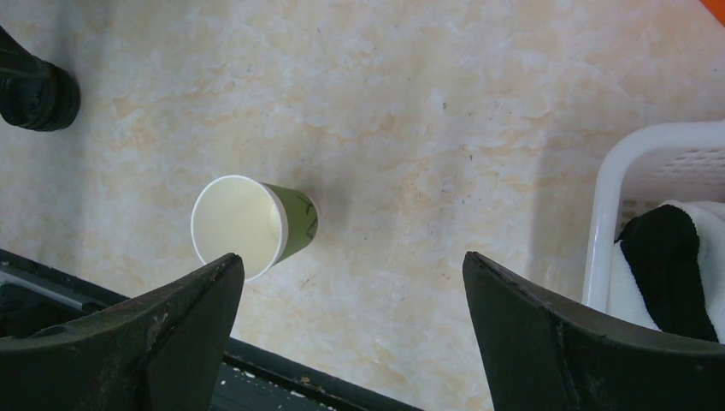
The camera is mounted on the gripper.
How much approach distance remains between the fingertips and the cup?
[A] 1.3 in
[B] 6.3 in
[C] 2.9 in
B
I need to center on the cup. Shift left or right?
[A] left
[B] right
A
